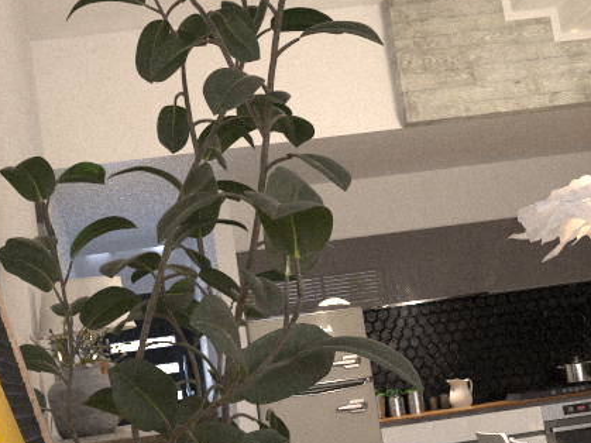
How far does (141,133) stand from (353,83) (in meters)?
1.38

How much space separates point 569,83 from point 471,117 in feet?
2.12

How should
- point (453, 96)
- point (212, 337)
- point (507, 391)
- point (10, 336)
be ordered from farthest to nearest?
point (507, 391) → point (453, 96) → point (10, 336) → point (212, 337)

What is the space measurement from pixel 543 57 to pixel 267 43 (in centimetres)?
174

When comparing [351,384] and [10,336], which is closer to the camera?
[10,336]

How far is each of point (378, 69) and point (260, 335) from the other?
2.10 meters

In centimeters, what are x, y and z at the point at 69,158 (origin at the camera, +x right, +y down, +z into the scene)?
(-139, -39, 761)

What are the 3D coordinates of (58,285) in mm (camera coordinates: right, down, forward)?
(-908, 246, 4748)

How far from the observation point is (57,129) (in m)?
7.63

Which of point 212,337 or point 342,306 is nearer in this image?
point 212,337

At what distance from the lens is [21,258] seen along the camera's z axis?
139 inches

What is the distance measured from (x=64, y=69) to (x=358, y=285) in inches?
113

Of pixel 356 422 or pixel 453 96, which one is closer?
pixel 453 96

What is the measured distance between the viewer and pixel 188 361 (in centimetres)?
1226

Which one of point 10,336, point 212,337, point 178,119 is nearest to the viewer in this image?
point 212,337

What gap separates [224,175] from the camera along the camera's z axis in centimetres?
872

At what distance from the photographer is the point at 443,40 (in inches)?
309

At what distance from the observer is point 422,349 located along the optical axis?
31.6ft

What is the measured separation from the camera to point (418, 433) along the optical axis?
8950 mm

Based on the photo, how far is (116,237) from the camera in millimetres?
11156

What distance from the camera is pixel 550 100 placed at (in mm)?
7892

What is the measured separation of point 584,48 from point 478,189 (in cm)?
214

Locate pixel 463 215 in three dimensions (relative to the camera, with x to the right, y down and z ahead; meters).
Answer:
(1.31, -0.05, 9.85)
